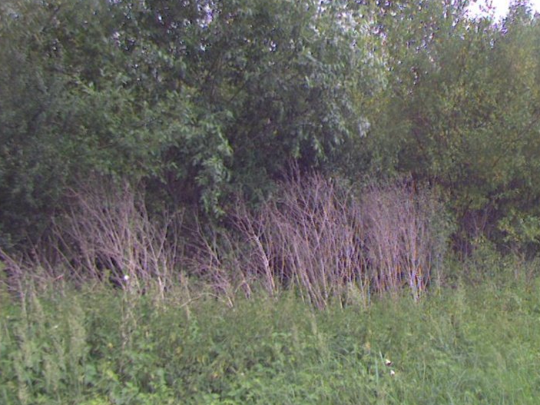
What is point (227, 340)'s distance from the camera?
6.02m

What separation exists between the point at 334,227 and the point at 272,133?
291cm

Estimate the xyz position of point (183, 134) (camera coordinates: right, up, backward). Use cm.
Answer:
(-107, 80, -963)

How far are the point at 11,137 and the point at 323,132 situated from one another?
4.56 m

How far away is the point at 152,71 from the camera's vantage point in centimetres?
988

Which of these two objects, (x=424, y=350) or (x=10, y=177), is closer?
(x=424, y=350)

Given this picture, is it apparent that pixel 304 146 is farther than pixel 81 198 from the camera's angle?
Yes

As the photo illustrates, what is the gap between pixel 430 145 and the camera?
12.6 meters

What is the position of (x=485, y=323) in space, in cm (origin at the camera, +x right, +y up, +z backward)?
(266, -144, -918)

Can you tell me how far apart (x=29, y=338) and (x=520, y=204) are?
11.6m

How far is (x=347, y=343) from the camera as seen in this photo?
6642 millimetres

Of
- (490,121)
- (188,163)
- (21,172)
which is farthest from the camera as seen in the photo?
(490,121)

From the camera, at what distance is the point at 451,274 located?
11.4 m

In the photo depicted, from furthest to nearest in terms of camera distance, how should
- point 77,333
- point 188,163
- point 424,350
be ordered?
point 188,163, point 424,350, point 77,333

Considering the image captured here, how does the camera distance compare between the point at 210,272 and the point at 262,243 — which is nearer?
the point at 210,272

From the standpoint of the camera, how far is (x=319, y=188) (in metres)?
9.91

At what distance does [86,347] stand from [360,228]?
250 inches

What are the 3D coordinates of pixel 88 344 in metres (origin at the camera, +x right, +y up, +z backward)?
(-1.20, -0.92, -5.17)

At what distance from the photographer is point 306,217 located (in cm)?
978

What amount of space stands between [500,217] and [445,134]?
1731 mm

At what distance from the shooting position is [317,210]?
9.64m

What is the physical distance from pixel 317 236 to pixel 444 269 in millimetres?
2461

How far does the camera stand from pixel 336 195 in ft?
35.7
